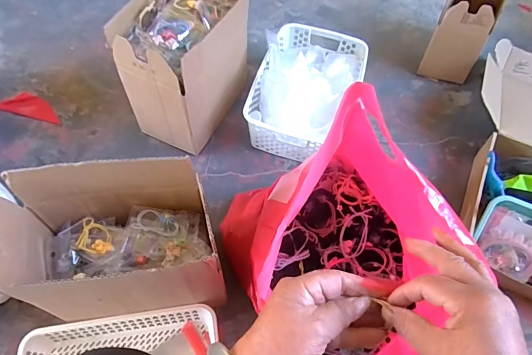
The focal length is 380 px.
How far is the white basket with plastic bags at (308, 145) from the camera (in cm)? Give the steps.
Opposite edges: (333, 30), (276, 156)
Physical size ~ 28.1 cm
Size in the image = sqrt((333 - 276)**2 + (156 - 30)**2) = 138 px
Depth = focal length * physical size / size in the image = 380 * 28.1 / 138 = 77.4 cm
